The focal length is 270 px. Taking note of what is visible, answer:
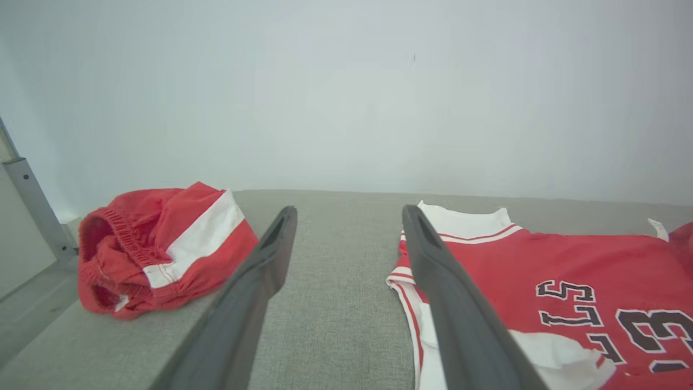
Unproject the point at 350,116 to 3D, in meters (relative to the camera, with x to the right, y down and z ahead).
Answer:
(0.012, -0.210, 0.610)

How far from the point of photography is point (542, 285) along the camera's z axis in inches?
10.77

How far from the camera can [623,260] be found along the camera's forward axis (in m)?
0.301

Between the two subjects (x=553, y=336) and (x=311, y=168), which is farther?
(x=311, y=168)

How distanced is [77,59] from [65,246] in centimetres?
52.1

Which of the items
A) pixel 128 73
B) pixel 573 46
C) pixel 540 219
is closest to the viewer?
pixel 540 219

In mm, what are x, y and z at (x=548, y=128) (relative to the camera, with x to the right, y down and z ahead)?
(466, -180, 590)

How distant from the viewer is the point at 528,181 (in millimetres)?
646

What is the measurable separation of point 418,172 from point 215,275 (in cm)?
52.4

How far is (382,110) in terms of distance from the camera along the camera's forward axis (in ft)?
1.966

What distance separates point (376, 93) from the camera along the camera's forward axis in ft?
1.920

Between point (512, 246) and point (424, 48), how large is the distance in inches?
17.28

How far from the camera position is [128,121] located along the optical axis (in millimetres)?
655

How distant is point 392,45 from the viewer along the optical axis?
21.41 inches

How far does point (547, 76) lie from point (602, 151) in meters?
0.241

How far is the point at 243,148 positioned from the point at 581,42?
2.554ft

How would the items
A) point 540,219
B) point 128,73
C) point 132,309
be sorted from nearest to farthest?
point 132,309 → point 540,219 → point 128,73

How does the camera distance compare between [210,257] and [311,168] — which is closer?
[210,257]

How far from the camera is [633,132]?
0.578m

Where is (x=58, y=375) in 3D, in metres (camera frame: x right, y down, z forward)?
(-0.247, 0.145, 0.210)

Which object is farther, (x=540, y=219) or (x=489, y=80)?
(x=489, y=80)

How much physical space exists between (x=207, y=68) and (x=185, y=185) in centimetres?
31.2

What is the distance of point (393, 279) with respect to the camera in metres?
0.275
